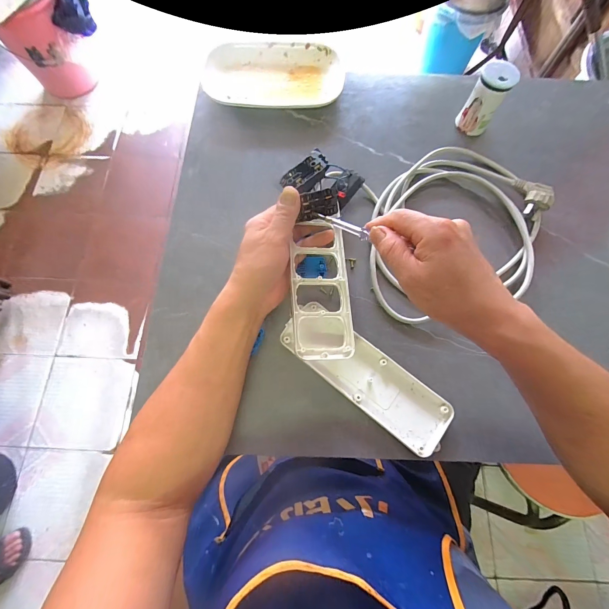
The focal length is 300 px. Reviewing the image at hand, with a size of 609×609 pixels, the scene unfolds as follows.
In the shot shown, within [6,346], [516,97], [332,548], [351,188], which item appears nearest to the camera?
[332,548]

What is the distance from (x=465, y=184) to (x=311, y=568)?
47.5 centimetres

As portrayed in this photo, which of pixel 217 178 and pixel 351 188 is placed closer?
pixel 351 188

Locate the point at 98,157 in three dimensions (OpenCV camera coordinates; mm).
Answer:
(-916, -657, 1336)

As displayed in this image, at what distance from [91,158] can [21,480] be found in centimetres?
126.4

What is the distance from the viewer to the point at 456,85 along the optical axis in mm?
519

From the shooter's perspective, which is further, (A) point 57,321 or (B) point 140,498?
(A) point 57,321

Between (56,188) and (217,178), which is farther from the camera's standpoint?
(56,188)

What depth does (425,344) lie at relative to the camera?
36.1 cm

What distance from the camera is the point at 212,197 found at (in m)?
0.426

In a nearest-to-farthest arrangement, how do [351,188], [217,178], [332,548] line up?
[332,548] → [351,188] → [217,178]

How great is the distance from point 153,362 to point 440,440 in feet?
1.091

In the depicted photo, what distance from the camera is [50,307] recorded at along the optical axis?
112.5cm

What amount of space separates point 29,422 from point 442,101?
57.30 inches

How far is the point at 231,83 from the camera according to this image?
0.484m

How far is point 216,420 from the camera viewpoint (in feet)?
0.971

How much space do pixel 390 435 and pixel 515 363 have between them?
0.154 meters

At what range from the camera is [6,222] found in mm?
1241

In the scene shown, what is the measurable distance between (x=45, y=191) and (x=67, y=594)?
5.172 feet

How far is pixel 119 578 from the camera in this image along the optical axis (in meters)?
0.203

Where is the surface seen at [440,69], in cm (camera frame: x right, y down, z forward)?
(62.6, -108.0, 137.9)

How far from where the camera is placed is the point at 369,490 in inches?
15.13

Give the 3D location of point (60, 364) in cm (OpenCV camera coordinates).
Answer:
(-87.0, 21.2, 106.7)
